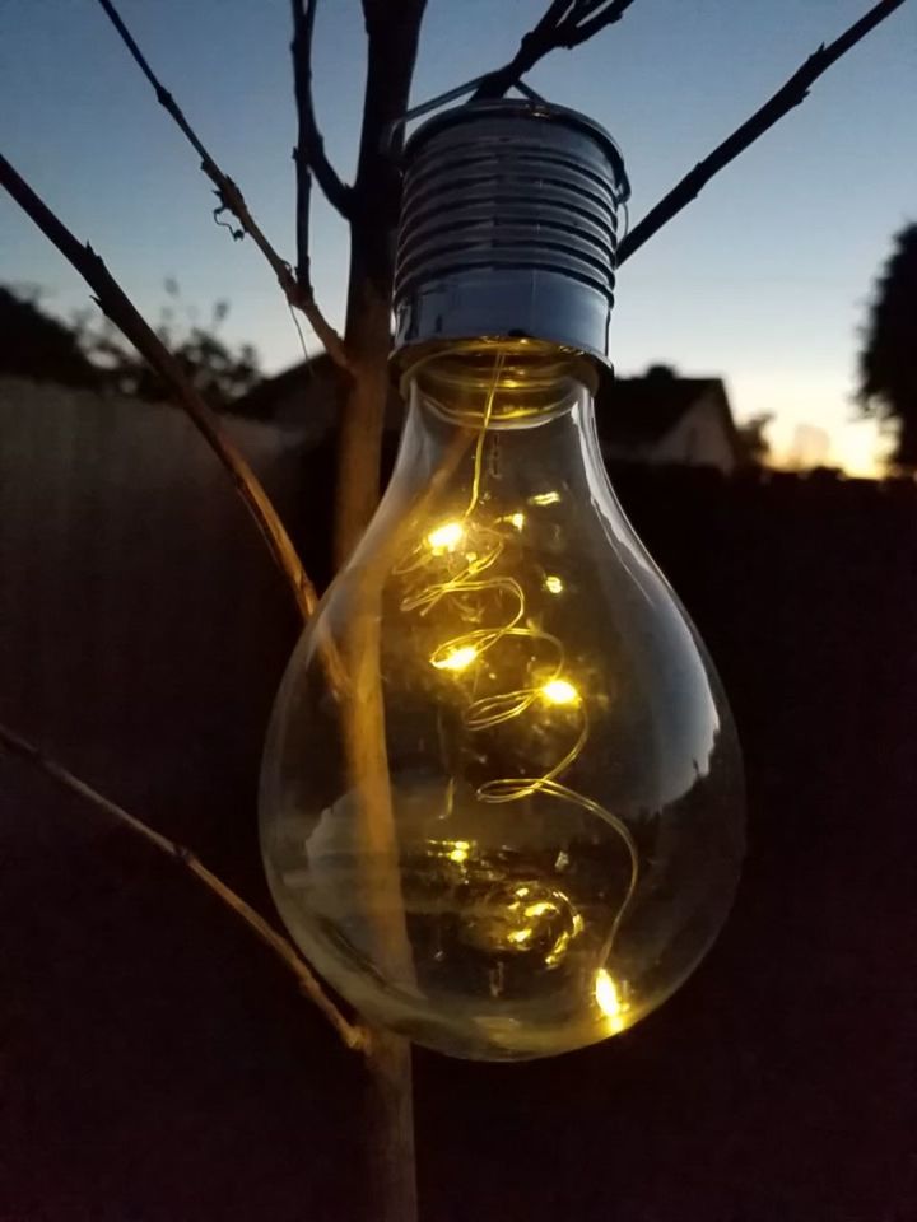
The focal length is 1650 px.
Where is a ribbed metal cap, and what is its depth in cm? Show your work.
Position in the image: (508, 228)
Opposite edges: (473, 337), (547, 106)
Size in the image = √((547 - 473)² + (337 - 106)²) = 243 px
Physical size ≈ 4.0 cm
Distance = focal length × physical size / size in the image = 1650 × 4.0 / 243 = 27.2 cm
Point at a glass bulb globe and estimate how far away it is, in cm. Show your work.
Position in the image: (501, 738)
Opposite edges: (496, 346), (506, 1054)
Size in the image = √((506 - 496)² + (1054 - 346)²) = 708 px
Physical size ≈ 12.3 cm
Distance = focal length × physical size / size in the image = 1650 × 12.3 / 708 = 28.7 cm
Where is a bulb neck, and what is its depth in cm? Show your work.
Position in the image: (498, 433)
Opposite edges: (399, 456), (592, 410)
Size in the image = √((592 - 399)² + (456 - 410)²) = 198 px
Physical size ≈ 3.6 cm
Distance = focal length × physical size / size in the image = 1650 × 3.6 / 198 = 30.0 cm
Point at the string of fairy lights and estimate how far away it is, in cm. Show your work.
Position in the image: (543, 690)
Opposite edges: (497, 359), (619, 1001)
Size in the image = √((619 - 497)² + (1001 - 359)²) = 653 px
Physical size ≈ 11.6 cm
Distance = focal length × physical size / size in the image = 1650 × 11.6 / 653 = 29.3 cm
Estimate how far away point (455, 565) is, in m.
0.30
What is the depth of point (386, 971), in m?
0.28
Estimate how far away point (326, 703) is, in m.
0.29
